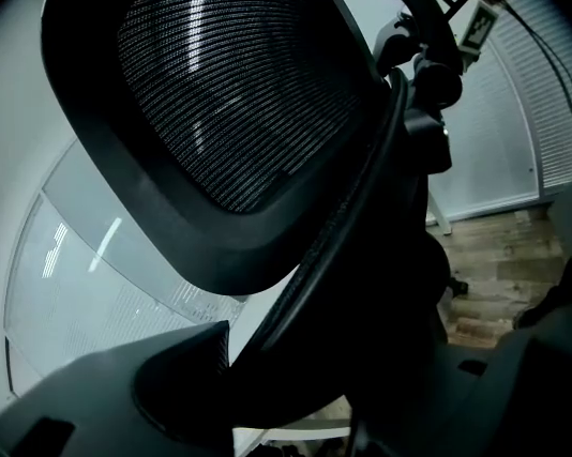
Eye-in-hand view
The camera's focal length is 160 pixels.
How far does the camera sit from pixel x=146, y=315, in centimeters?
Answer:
approx. 62.1 centimeters
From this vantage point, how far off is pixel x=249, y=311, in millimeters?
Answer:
approx. 782 millimeters
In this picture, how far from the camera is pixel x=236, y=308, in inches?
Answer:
approx. 32.1 inches
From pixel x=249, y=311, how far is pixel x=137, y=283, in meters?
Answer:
approx. 0.631 meters
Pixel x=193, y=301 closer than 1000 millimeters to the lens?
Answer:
yes
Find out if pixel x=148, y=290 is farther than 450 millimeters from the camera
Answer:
yes
